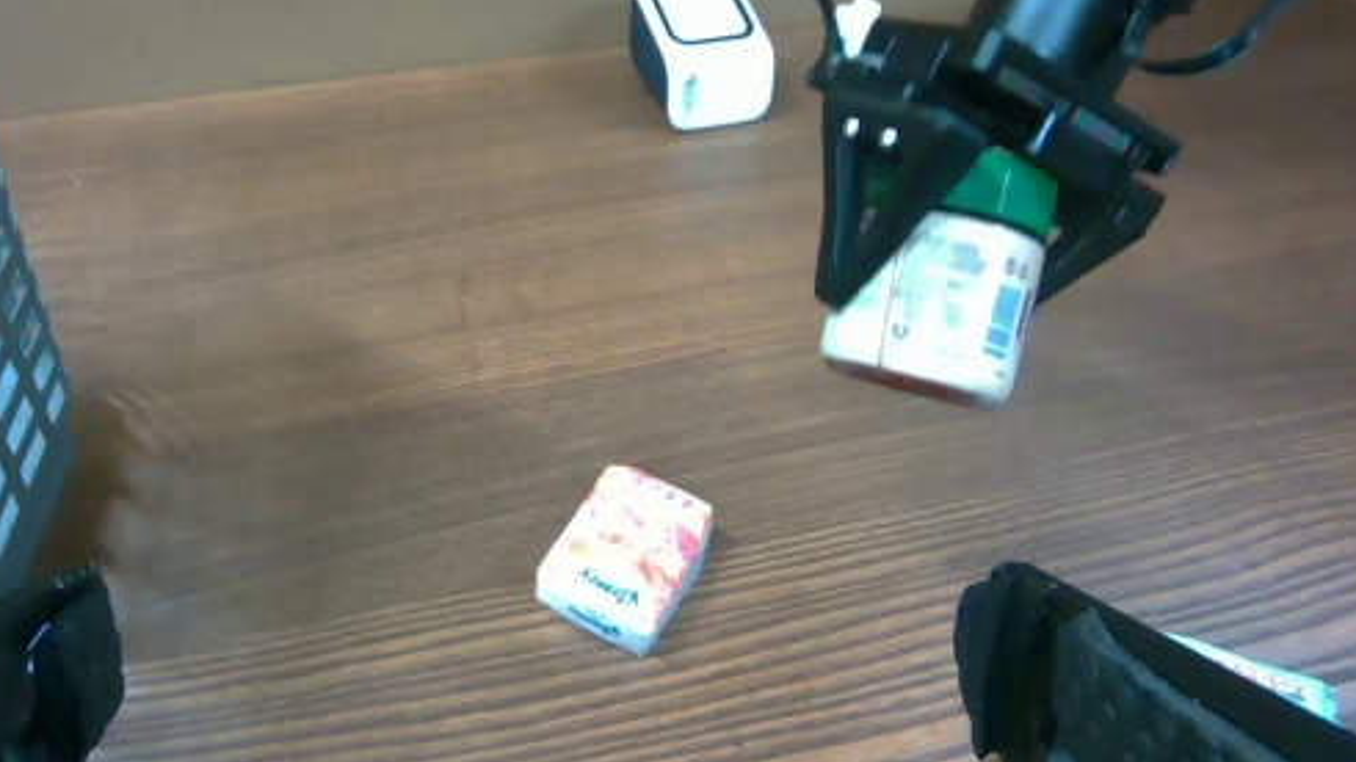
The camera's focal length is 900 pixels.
Question: i wonder if the pink-and-white box is wider than 30mm
Answer: yes

Question: What depth would a depth sensor at the camera report for the pink-and-white box (millimetres)? Answer in a sentence.
Answer: That's 396mm.

